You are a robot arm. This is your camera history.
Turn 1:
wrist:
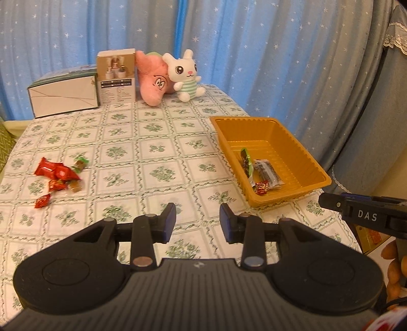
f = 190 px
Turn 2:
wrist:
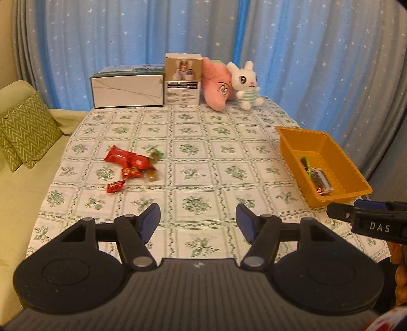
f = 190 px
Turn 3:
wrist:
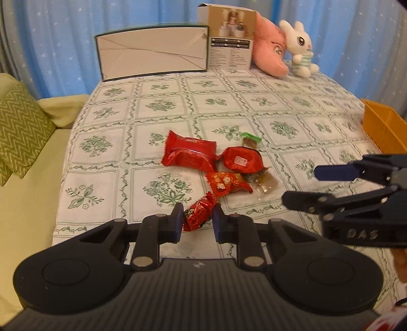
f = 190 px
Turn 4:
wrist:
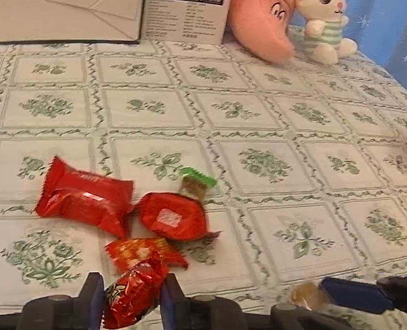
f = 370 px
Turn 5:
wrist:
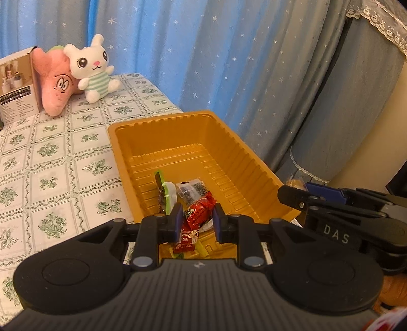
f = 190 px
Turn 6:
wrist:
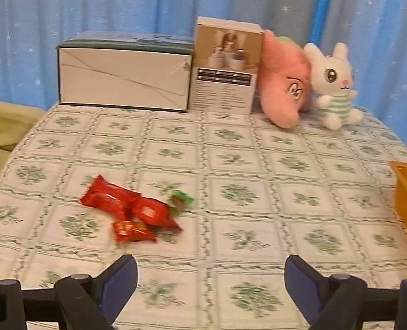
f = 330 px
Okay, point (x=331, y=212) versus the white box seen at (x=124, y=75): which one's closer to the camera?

Point (x=331, y=212).

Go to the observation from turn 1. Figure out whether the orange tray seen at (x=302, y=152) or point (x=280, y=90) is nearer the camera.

The orange tray seen at (x=302, y=152).

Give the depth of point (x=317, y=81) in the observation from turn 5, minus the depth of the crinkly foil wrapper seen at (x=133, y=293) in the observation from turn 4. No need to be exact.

755 mm.

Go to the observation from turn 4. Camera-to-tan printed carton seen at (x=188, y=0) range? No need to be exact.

512 mm.

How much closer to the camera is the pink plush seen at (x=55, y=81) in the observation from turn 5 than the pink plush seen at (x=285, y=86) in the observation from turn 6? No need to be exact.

304 mm.

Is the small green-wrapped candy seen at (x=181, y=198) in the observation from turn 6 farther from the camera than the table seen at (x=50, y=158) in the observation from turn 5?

Yes.

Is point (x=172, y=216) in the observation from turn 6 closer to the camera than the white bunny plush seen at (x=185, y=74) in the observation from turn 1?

Yes.

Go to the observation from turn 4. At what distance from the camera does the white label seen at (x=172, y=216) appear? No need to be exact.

244 mm.

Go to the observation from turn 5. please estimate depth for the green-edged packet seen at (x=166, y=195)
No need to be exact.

261 mm.

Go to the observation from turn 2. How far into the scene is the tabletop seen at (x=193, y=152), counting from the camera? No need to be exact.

485 mm.

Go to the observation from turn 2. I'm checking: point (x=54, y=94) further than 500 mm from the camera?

Yes.

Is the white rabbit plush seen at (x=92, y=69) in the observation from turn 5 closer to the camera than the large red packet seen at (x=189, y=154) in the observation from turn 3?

No.

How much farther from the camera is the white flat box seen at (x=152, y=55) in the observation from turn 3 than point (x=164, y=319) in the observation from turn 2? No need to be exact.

365 mm.

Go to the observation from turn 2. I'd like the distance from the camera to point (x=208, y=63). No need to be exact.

637 mm.

